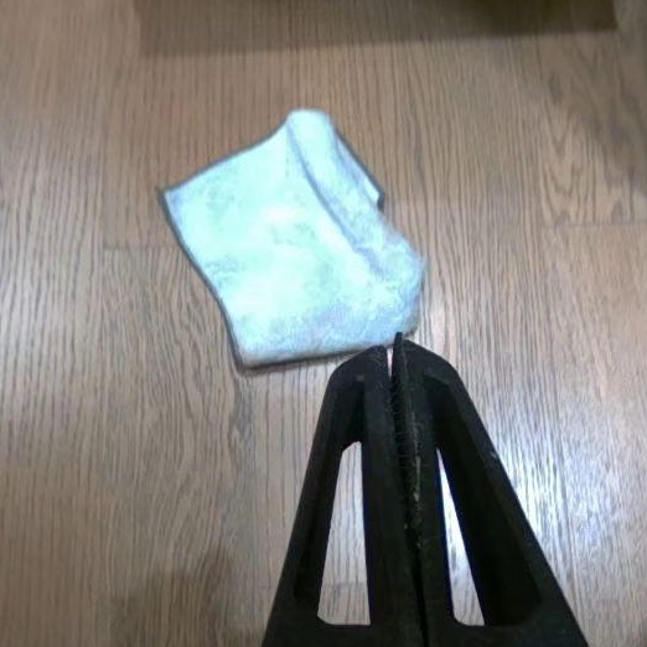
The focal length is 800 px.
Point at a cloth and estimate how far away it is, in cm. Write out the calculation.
Pixel: (310, 269)
Edge pixels: (218, 302), (380, 205)
Span in pixels = √((380 − 218)² + (302 − 205)²) = 189 px
Physical span ≈ 15.6 cm
Depth = focal length × physical span / span in pixels = 800 × 15.6 / 189 = 66.0 cm
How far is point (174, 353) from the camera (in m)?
0.670
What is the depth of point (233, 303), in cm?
66.6
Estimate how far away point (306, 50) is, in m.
0.722
